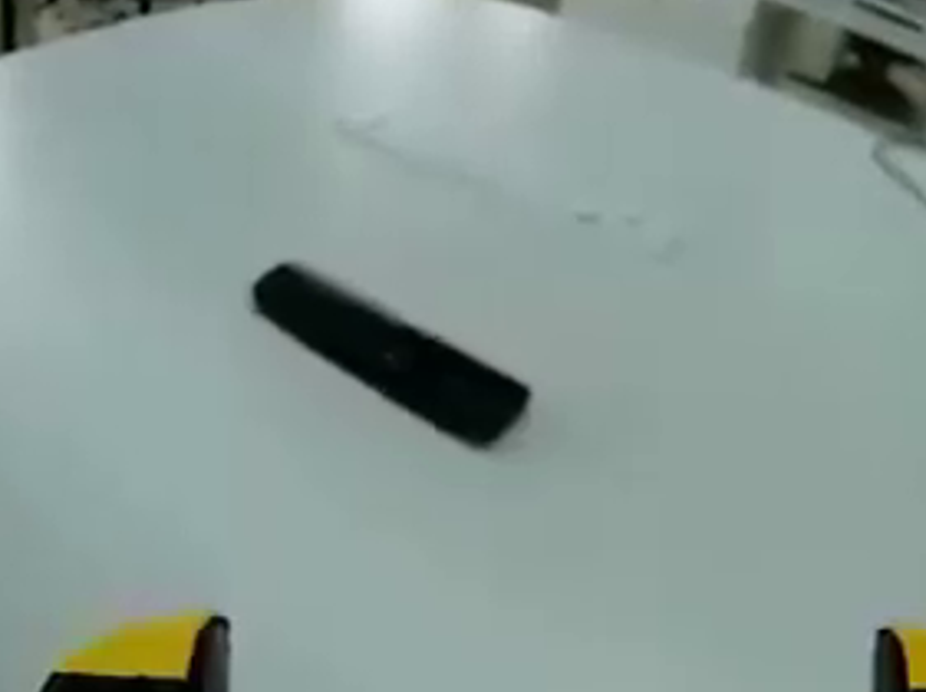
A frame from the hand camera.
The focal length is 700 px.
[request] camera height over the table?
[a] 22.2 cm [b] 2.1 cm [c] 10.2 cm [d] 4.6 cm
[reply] a
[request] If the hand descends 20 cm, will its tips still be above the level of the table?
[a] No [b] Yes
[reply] a
